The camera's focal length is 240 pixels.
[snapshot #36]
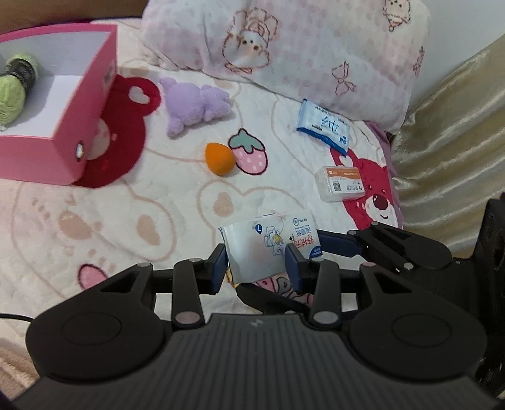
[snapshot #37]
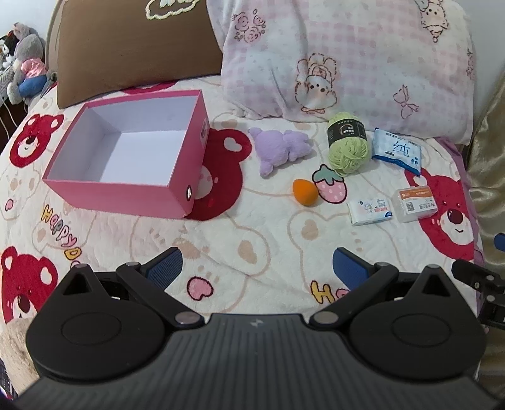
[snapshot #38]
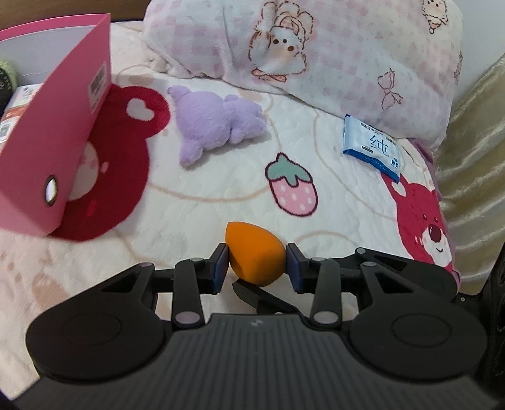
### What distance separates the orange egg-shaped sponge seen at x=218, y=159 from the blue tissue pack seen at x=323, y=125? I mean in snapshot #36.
~24.1 centimetres

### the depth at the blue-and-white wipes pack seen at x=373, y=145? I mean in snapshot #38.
The blue-and-white wipes pack seen at x=373, y=145 sits about 34.5 centimetres away.

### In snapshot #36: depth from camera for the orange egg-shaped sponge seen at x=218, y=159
It's roughly 31.4 centimetres from the lens.

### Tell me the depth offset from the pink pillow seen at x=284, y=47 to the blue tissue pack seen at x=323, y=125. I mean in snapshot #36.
6.5 centimetres more distance.

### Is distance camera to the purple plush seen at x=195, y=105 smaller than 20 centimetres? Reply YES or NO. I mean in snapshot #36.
NO

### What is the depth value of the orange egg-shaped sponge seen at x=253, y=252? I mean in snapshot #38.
Depth: 14.7 centimetres.

